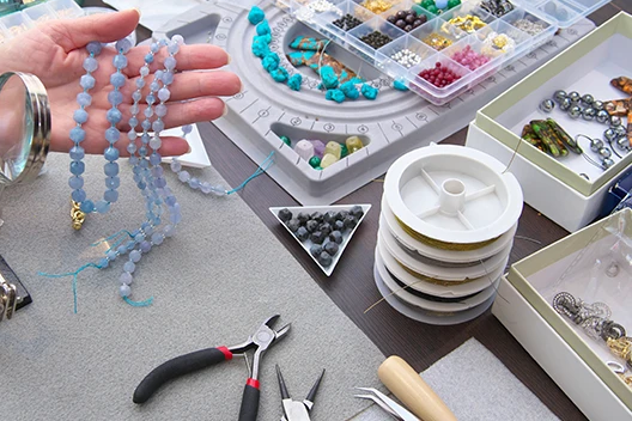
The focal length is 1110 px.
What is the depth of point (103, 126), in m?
0.735
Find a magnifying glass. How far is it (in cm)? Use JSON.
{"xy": [16, 128], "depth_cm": 62.6}
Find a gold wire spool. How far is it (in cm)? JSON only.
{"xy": [443, 243], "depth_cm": 65.3}
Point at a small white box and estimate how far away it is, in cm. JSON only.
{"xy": [523, 107], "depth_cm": 80.7}
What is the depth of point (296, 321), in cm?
70.6
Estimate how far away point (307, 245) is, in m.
0.744
